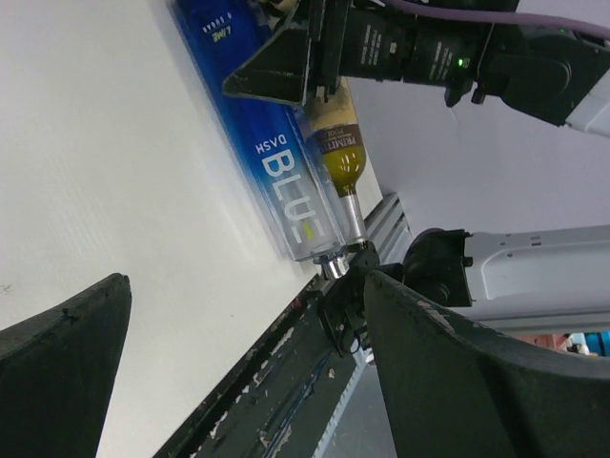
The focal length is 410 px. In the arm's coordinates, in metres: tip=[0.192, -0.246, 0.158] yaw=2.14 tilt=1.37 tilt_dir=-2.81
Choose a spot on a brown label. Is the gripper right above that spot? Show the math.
Brown label: pixel (338, 137)
Spot straight below the gripper: (52, 324)
Gap right in the picture ≈ 0.268 m
Gap up in the picture ≈ 0.238 m
Picture right, in the arm's axes = (cos(yaw), sin(yaw)) = (cos(2.14), sin(2.14)) = (-0.539, 0.842)
Picture up, in the arm's axes = (-sin(yaw), cos(yaw)) = (-0.842, -0.539)
Move = gap right × picture right + gap up × picture up = 0.268 × (-0.539, 0.842) + 0.238 × (-0.842, -0.539) = (-0.345, 0.097) m
Target = tip + move = (0.192, -0.246) + (-0.345, 0.097) = (-0.153, -0.149) m
Distance to move = √((-0.345)² + 0.097²) = 0.358 m
Lined up (within 0.02 m)? 0.358 ≥ 0.02, so no
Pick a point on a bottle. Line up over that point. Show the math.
Bottle: pixel (330, 114)
Spot straight below the gripper: (52, 324)
Gap right in the picture ≈ 0.252 m
Gap up in the picture ≈ 0.262 m
Picture right, in the arm's axes = (cos(yaw), sin(yaw)) = (cos(2.14), sin(2.14)) = (-0.539, 0.842)
Picture up, in the arm's axes = (-sin(yaw), cos(yaw)) = (-0.842, -0.539)
Move = gap right × picture right + gap up × picture up = 0.252 × (-0.539, 0.842) + 0.262 × (-0.842, -0.539) = (-0.356, 0.071) m
Target = tip + move = (0.192, -0.246) + (-0.356, 0.071) = (-0.164, -0.175) m
Distance to move = √((-0.356)² + 0.071²) = 0.363 m
Lined up before moving (within 0.02 m)? 0.363 ≥ 0.02, so no
